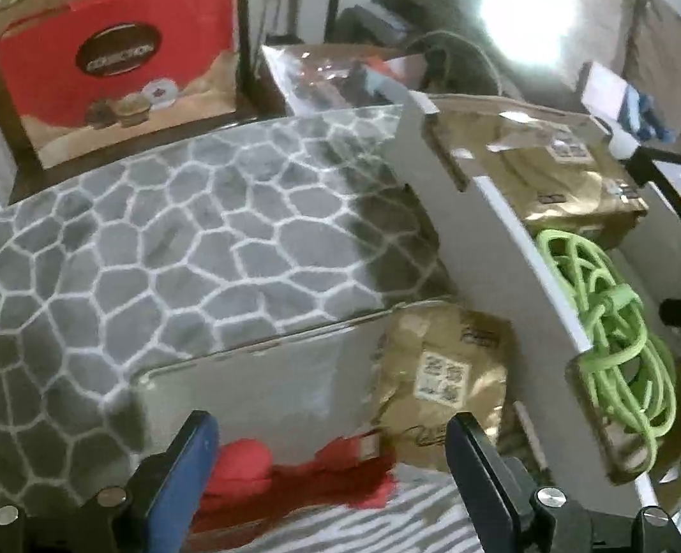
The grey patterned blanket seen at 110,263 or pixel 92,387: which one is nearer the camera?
Pixel 92,387.
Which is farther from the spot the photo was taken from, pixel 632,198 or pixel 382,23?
Pixel 382,23.
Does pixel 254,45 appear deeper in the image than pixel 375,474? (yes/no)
Yes.
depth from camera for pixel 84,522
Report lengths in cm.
5.5 cm.
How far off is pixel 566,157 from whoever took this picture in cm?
19.8 cm.
